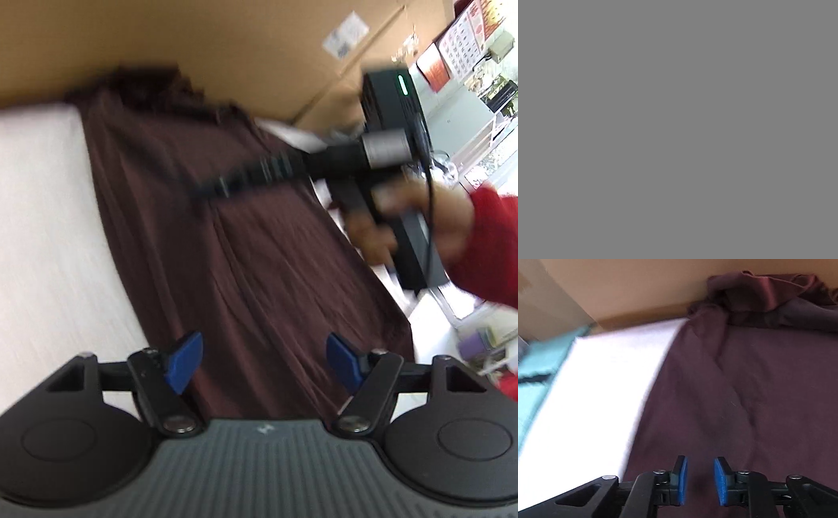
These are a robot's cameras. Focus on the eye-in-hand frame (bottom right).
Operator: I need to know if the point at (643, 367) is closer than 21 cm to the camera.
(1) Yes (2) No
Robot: 2
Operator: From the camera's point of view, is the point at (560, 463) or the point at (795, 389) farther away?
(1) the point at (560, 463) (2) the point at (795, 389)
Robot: 1
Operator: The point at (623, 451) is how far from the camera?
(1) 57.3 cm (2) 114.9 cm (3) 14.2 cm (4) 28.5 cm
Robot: 4
